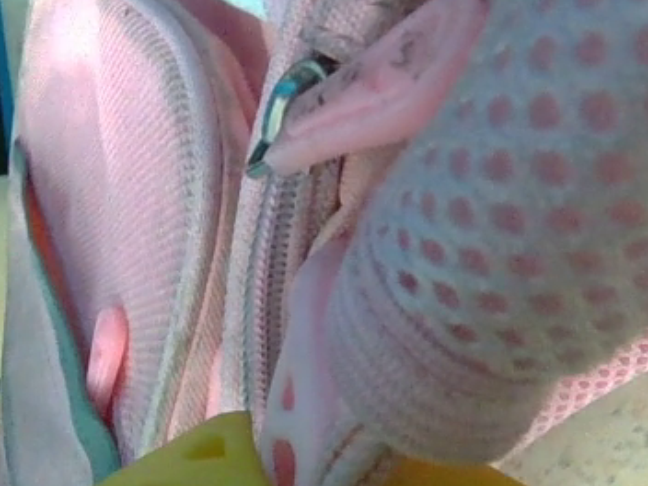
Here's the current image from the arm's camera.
Q: How far is pixel (560, 13) from me, looking through this camera?
A: Close to 1.9 in.
Q: For this image, determine the depth of pixel (347, 164).
A: Its depth is about 3.1 in.
Q: Out of pixel (450, 352) and pixel (6, 85), which is closer in?
A: It's pixel (450, 352).
